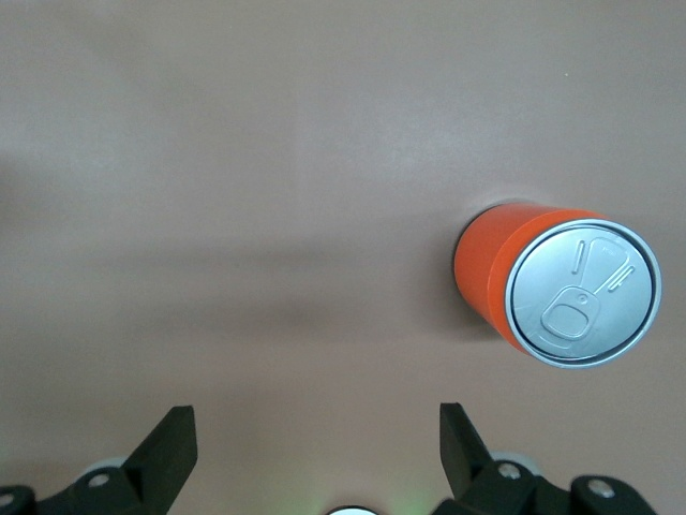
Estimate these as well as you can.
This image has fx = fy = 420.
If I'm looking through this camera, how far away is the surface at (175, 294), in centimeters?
67.2
